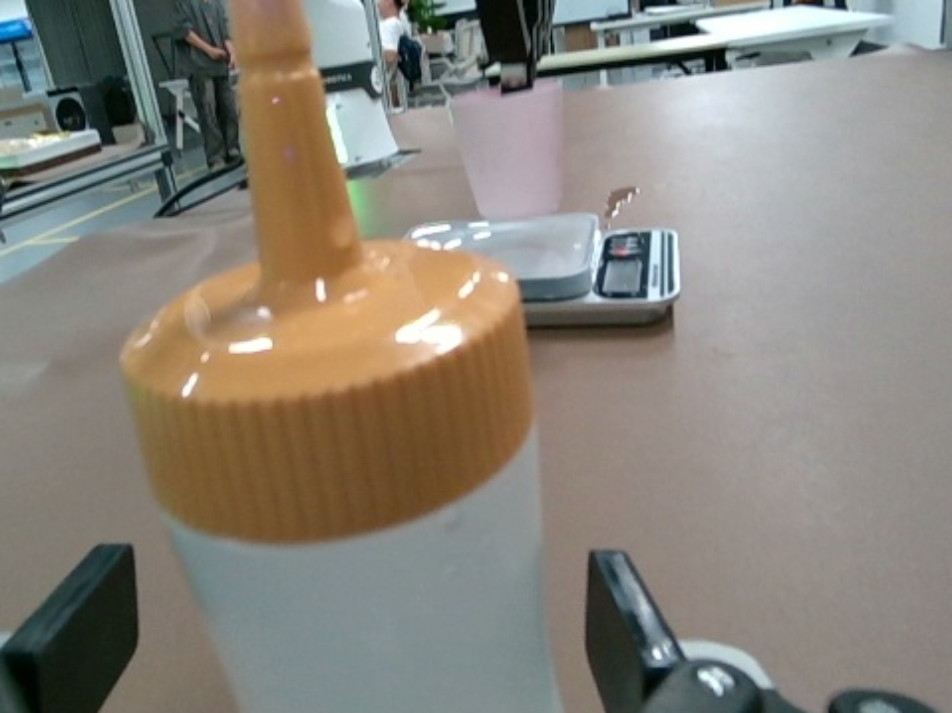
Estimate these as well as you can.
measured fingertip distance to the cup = 41.4 centimeters
